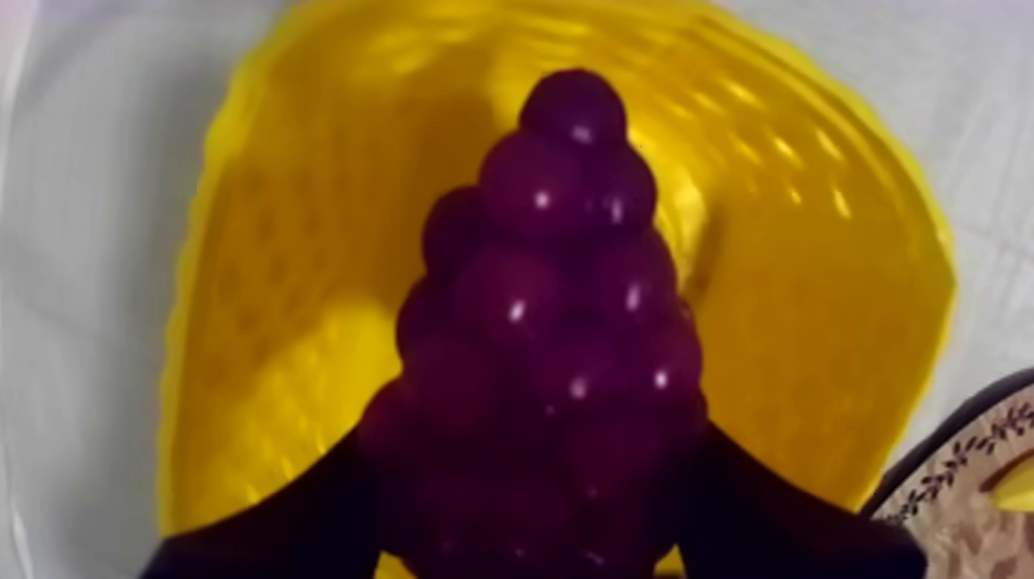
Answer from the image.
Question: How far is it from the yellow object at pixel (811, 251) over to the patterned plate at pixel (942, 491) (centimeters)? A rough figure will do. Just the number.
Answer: 20

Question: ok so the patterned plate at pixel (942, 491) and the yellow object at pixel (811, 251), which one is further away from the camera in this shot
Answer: patterned plate

